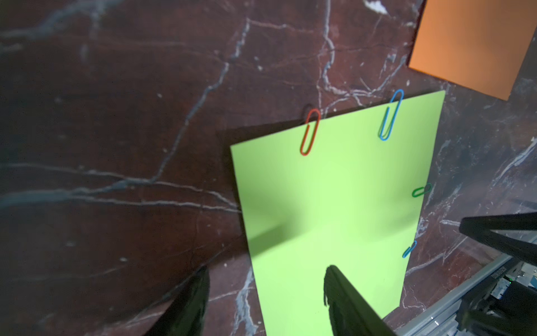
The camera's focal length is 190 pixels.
Question: If this photo were rotated 90 degrees counterclockwise, would the red paperclip @ (314,110) be below or above the orange document @ (474,35)?
(A) above (B) below
Answer: B

Question: To move the view from the red paperclip @ (314,110) over to the orange document @ (474,35), should the frame pan left or right?
(A) right (B) left
Answer: A

Question: Suppose the photo is turned upside down. Does the orange document @ (474,35) end up nearer the bottom than the red paperclip @ (314,110)?
(A) no (B) yes
Answer: B

